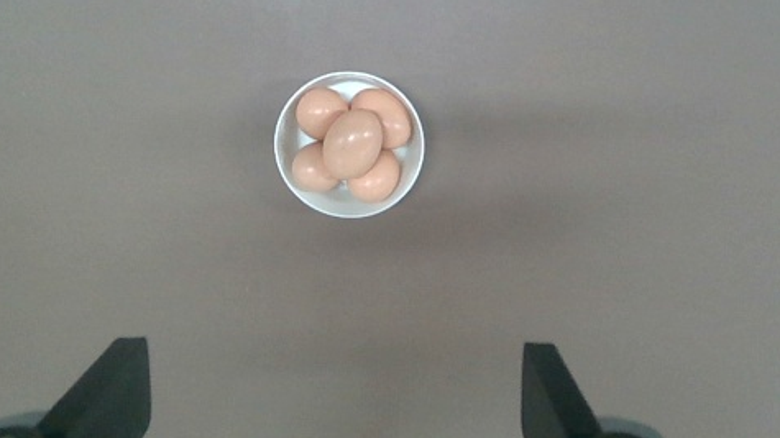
The arm's lateral step to align the jaws with the bowl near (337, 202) is 2.4 cm to the left.
I need to move sideways to line up with the orange-brown egg near (373, 186), and the move is 0.6 cm to the right.
Counting only the direction the gripper points, the orange-brown egg near (373, 186) is ahead of the jaw tips by 34.3 cm.
Looking down the gripper's axis, the fingertips are behind the bowl by 35.6 cm.
